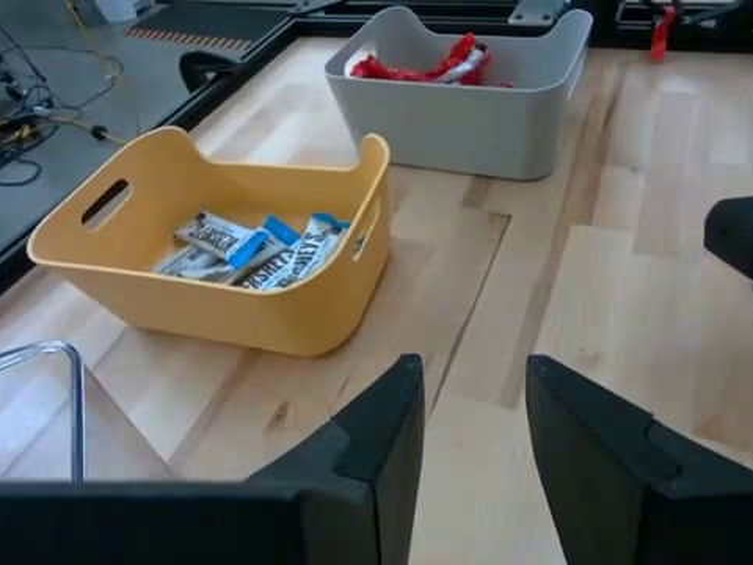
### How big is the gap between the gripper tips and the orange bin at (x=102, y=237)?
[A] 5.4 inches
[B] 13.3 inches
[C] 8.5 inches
B

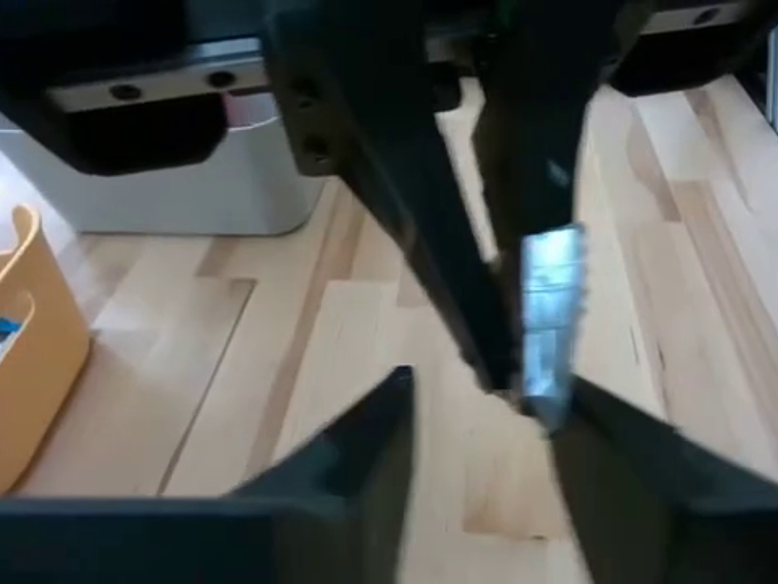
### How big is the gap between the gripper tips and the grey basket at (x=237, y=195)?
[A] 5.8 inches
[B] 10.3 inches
B

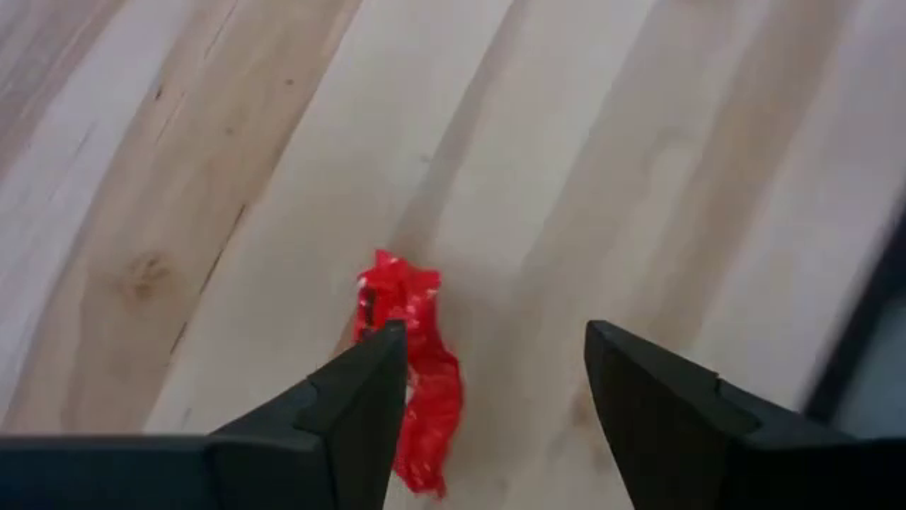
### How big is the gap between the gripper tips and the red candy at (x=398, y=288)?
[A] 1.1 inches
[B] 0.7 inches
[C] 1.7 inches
C

